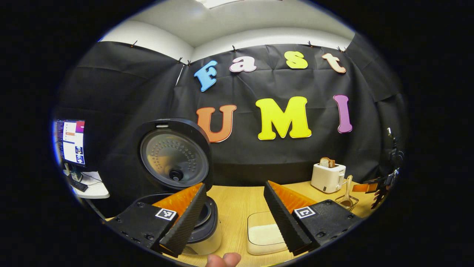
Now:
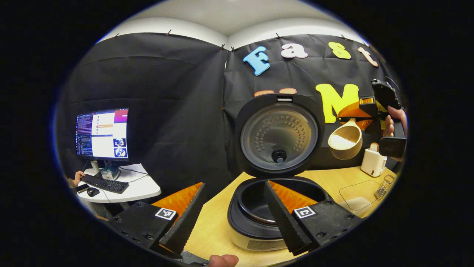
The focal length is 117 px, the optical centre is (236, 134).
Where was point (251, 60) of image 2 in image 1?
[200, 75]
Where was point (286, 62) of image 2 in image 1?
[232, 77]
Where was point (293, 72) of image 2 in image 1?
[237, 87]
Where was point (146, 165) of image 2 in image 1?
[101, 174]
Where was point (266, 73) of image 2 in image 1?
[211, 89]
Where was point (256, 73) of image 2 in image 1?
[202, 89]
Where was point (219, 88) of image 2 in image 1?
[166, 103]
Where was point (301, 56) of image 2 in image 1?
[248, 70]
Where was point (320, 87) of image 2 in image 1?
[260, 103]
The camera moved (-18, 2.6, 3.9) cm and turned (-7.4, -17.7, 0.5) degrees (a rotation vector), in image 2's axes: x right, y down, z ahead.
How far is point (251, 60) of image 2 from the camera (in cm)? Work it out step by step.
In image 1: (200, 75)
Lens distortion: too large to triangulate
Depth by eye ≈ 83.0 cm
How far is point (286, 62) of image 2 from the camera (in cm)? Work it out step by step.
In image 1: (232, 77)
Lens distortion: too large to triangulate
Depth by eye ≈ 66.6 cm
